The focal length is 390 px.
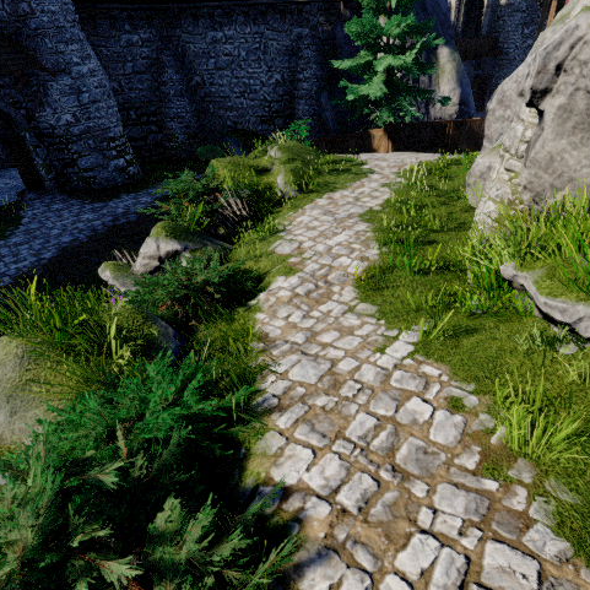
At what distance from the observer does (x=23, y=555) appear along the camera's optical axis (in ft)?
7.86

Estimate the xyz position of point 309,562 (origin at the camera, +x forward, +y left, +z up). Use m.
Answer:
(2.60, -0.11, -1.87)

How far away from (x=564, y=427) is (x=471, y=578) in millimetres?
1665

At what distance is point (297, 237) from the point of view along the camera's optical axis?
27.6ft

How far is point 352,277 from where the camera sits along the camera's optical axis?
686 centimetres

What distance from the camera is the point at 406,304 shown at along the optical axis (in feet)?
19.6

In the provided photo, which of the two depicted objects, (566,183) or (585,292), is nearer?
(585,292)

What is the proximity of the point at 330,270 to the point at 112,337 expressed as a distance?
3.71m

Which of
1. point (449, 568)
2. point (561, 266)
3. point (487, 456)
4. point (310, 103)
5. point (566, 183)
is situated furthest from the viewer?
point (310, 103)

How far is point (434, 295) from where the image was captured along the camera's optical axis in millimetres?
6151

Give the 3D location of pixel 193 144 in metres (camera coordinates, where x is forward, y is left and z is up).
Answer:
(26.25, 6.26, 9.37)

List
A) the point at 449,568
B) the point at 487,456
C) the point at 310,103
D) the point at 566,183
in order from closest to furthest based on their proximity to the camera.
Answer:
the point at 449,568, the point at 487,456, the point at 566,183, the point at 310,103

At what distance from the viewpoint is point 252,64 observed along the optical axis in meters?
24.6

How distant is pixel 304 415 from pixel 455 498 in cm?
161

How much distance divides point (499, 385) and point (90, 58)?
78.3ft

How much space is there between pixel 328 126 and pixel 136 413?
75.1 feet

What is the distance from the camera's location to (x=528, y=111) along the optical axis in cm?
643

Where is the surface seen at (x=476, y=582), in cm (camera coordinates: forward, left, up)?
(231, -118, -186)

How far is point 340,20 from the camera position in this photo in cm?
2242

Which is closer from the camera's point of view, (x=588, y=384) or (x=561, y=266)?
(x=588, y=384)

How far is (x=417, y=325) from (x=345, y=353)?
45.7 inches

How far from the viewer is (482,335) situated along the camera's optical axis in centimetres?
475

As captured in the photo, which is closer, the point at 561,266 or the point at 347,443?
the point at 347,443
